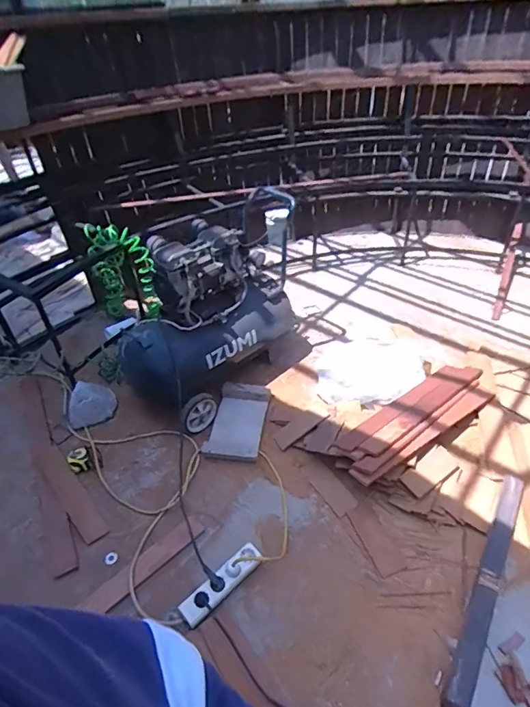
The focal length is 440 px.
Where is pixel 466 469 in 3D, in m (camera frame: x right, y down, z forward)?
(0.618, 0.355, 1.355)

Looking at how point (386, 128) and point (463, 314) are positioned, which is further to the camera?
point (386, 128)

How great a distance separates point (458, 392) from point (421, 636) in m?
0.798

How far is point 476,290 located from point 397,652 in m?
1.654

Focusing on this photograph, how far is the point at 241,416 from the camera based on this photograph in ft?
5.081

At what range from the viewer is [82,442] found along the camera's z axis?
1.472 m

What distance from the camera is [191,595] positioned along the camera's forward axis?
1.090 m

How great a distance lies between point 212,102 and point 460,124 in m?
1.384

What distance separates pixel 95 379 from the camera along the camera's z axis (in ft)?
5.569

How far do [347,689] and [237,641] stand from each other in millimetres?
266

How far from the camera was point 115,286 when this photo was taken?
187.5 centimetres

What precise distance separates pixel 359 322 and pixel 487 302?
0.644 metres

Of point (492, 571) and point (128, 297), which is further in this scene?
point (128, 297)

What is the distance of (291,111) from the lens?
98.24 inches

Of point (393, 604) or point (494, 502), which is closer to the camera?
point (393, 604)

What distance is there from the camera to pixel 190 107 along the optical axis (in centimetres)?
231.2

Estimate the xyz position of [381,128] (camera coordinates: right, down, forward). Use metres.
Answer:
(0.678, -1.311, 2.575)

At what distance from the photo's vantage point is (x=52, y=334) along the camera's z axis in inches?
76.14

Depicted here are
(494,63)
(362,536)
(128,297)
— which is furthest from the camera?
(494,63)

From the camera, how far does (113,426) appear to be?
156.3 cm

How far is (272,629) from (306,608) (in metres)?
0.093

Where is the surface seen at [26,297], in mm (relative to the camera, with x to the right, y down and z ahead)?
(-986, -234, 1833)

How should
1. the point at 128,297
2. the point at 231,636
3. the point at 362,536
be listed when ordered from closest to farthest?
1. the point at 231,636
2. the point at 362,536
3. the point at 128,297
